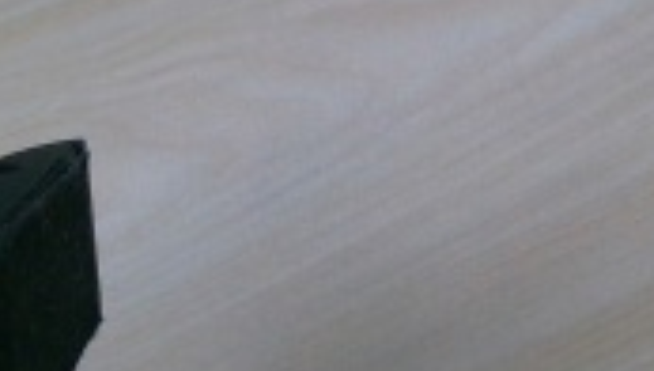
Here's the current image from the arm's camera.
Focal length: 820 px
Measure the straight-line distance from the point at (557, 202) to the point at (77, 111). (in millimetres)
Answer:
117 millimeters
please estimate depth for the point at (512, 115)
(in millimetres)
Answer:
195 millimeters
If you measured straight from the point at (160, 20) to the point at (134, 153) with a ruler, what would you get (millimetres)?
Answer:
37 millimeters
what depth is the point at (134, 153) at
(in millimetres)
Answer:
197 millimeters
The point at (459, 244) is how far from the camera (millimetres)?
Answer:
185 millimeters
